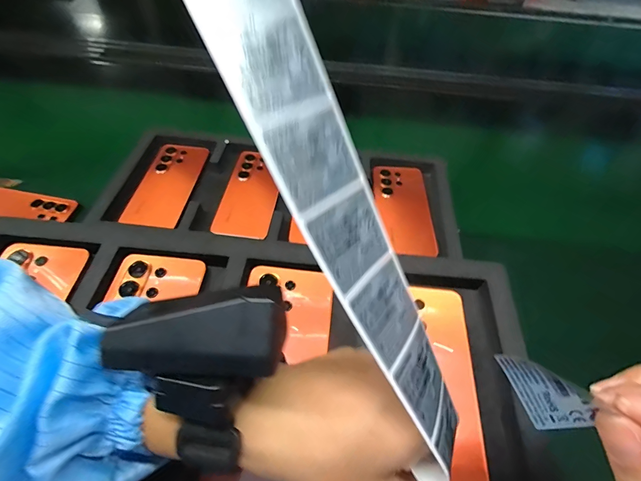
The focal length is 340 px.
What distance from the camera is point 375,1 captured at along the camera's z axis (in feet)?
3.905

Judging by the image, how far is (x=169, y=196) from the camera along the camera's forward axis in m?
0.489

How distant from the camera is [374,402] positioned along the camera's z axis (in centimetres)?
16.0

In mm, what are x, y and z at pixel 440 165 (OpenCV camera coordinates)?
(189, -117, 531)

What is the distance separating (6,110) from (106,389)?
1205 millimetres

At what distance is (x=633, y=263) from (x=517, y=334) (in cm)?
76.1

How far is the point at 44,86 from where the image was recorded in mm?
969

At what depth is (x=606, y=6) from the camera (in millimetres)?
1222

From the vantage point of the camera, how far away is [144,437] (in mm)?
146

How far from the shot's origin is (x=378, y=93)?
171.3 centimetres

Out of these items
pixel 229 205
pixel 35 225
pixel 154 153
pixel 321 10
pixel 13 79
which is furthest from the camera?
pixel 321 10

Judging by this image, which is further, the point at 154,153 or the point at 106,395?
the point at 154,153

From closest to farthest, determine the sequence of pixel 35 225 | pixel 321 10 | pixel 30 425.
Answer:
pixel 30 425
pixel 35 225
pixel 321 10

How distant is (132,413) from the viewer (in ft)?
0.470

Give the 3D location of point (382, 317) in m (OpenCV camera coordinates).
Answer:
(0.027, 0.034, 0.148)

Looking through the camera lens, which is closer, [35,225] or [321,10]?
[35,225]

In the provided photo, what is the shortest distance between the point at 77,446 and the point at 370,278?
0.139 meters

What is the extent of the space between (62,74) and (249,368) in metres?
1.227

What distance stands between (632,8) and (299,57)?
178.6 cm

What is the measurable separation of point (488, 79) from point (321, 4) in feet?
2.134

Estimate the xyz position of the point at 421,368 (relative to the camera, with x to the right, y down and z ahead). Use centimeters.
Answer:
(4.7, 5.9, 15.7)

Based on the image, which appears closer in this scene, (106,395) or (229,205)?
(106,395)

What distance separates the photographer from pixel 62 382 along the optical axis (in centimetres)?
13.1
